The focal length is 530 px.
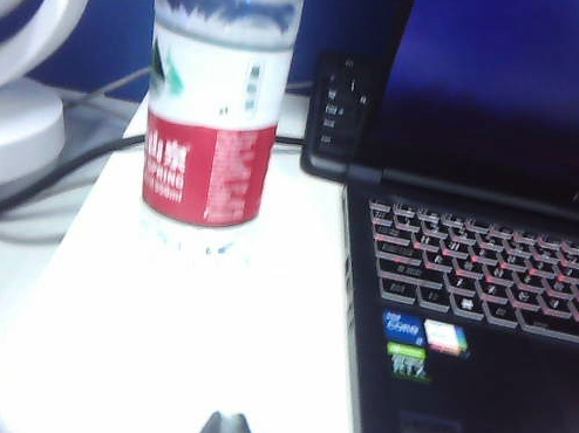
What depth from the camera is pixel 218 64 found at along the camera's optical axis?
21.8 cm

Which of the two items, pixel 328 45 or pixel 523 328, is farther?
pixel 328 45

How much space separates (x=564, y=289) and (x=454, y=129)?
0.12 metres

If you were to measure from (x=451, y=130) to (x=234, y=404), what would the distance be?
9.53 inches

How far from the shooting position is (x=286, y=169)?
0.40 metres

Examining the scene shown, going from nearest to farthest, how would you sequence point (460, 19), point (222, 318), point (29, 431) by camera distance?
point (29, 431) → point (222, 318) → point (460, 19)

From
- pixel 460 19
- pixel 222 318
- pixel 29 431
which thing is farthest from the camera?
pixel 460 19

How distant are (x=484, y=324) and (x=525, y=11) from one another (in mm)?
189

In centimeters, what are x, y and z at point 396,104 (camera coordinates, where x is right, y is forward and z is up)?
(7.2, 35.7, 7.5)

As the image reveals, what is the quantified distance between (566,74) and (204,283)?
10.23 inches

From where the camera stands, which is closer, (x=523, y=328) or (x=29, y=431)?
(x=29, y=431)

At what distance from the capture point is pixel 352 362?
0.23m

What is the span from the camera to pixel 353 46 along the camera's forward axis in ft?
1.85

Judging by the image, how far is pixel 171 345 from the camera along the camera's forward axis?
23.3 centimetres

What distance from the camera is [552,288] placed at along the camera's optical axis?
0.31m

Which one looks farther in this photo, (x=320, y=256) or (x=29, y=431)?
(x=320, y=256)

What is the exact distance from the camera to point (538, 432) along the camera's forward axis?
0.718 ft

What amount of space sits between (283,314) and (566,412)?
0.425 ft

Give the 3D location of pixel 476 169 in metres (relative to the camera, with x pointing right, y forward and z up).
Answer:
(0.133, 0.380, 0.034)

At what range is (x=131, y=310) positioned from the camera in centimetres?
24.5

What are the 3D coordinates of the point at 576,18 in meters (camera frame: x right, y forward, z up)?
(0.171, 0.320, 0.119)

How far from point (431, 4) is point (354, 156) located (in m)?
0.11

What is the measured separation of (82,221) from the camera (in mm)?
294
